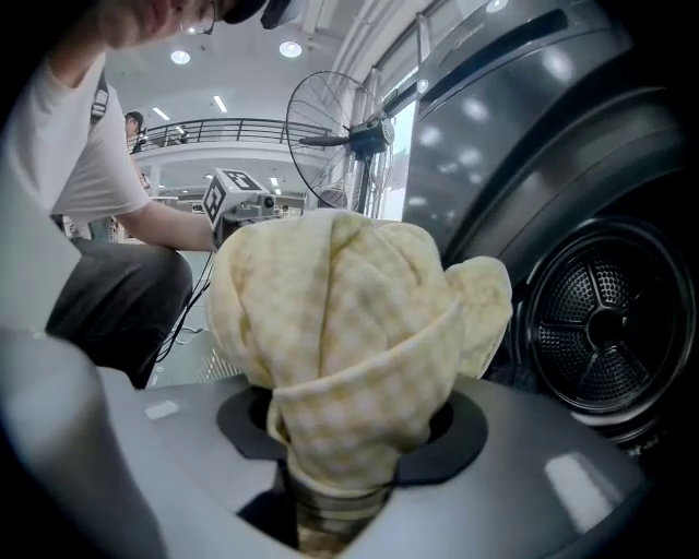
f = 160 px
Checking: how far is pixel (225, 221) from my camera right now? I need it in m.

Looking through the camera, pixel (225, 221) is about 0.18 metres away.

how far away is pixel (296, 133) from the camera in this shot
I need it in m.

The camera sees pixel (296, 133) at a depth of 3.31 metres.

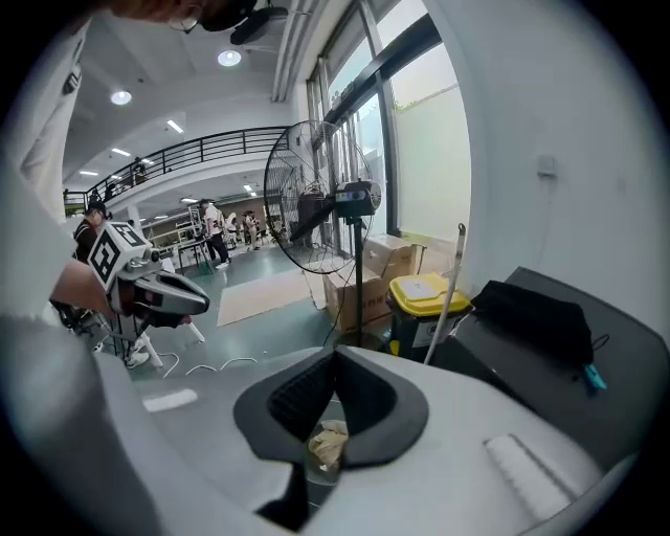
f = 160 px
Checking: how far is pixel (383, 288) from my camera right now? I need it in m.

Looking through the camera, pixel (383, 288) is about 1.19 metres away.

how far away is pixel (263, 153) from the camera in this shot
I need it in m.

The camera sees pixel (263, 153) at a depth of 3.22 metres.

